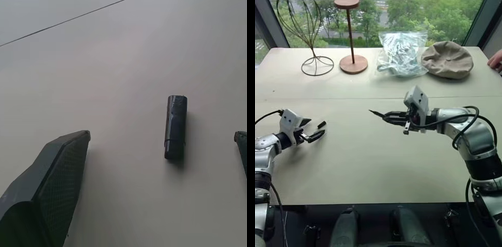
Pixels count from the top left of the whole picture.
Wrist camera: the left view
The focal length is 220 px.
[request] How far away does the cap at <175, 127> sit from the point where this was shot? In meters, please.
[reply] 0.097 m.
